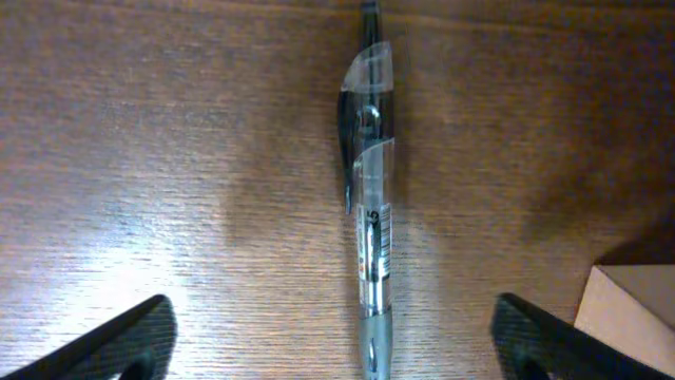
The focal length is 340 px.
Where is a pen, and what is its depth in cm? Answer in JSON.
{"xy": [366, 91], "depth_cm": 8.9}
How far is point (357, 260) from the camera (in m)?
0.12
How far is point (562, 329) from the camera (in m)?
0.07
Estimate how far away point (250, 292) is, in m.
0.12
